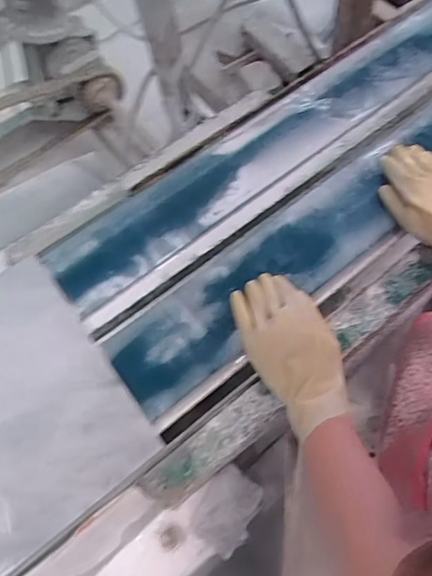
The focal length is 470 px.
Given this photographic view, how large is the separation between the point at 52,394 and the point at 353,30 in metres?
0.825

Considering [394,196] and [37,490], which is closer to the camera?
[37,490]

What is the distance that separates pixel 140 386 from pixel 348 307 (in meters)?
0.255

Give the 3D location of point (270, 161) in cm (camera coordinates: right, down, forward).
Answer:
(7.9, -18.0, 66.1)

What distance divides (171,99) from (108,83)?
77.5 centimetres

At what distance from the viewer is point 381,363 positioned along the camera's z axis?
85.1 cm

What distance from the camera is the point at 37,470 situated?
52.1 cm

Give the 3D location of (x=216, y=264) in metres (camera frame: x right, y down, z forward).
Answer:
(0.002, -0.031, 0.601)

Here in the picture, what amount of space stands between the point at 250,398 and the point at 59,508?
22.0 centimetres

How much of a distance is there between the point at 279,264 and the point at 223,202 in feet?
0.404

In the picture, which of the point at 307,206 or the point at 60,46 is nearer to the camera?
the point at 307,206

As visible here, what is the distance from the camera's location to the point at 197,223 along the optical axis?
2.086 feet

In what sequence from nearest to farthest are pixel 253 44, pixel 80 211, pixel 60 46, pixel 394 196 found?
pixel 394 196 → pixel 80 211 → pixel 253 44 → pixel 60 46

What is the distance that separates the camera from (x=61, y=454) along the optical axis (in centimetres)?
52.5

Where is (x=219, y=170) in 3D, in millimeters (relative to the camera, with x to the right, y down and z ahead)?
(6, -165, 660)

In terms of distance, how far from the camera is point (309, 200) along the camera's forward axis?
0.624 m

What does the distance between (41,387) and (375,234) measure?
439 millimetres

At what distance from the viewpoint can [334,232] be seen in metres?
0.595

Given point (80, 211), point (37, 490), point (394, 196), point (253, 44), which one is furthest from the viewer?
point (253, 44)

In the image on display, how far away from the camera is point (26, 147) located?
1575 millimetres

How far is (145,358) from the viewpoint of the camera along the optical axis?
562 mm

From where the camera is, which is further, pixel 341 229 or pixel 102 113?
pixel 102 113

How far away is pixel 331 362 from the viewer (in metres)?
0.490
